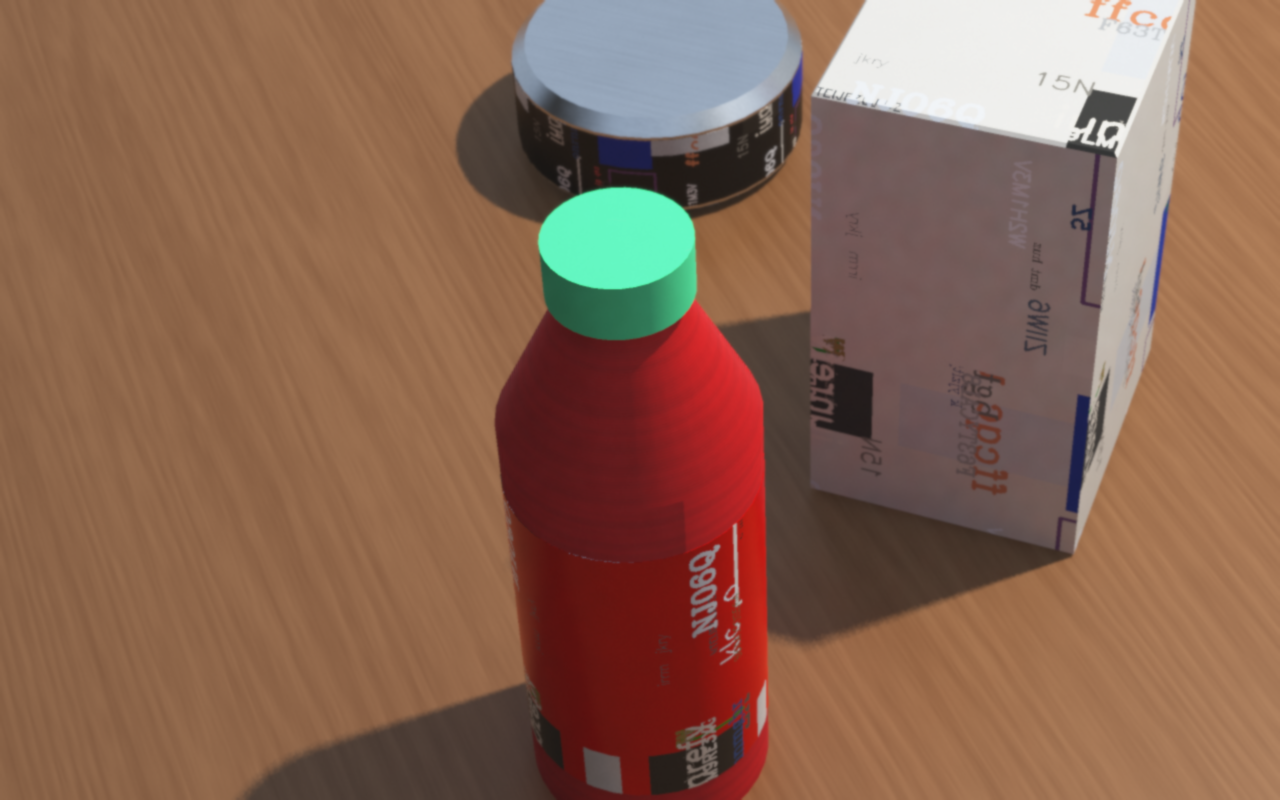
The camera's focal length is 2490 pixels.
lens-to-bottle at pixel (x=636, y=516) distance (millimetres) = 491
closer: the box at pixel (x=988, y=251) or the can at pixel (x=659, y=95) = box
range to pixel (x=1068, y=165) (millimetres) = 538
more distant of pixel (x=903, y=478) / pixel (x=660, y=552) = pixel (x=903, y=478)
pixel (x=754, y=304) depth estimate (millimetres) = 692
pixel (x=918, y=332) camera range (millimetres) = 588
